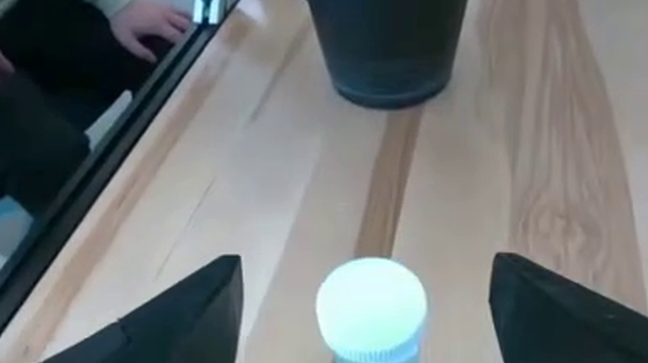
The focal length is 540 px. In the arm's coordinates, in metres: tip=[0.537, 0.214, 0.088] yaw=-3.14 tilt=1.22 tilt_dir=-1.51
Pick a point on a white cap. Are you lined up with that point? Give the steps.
White cap: pixel (372, 343)
Spot straight below the gripper: (380, 342)
Error right in the picture: about -0.001 m
Error up in the picture: about 0.000 m
Picture right, in the arm's axes = (cos(yaw), sin(yaw)) = (cos(-3.14), sin(-3.14)) = (-1.000, -0.002)
Picture up, in the arm's axes = (-sin(yaw), cos(yaw)) = (0.002, -1.000)
Move = error right * picture right + error up * picture up = -0.001 * (-1.000, -0.002) + 0.000 * (0.002, -1.000) = (0.001, 0.000) m
New position = tip + move = (0.537, 0.214) + (0.001, 0.000) = (0.538, 0.214) m
Distance to move = sqrt(0.001^2 + 0.000^2) = 0.001 m
Lined up (within 0.02 m)? 0.001 < 0.02, so yes
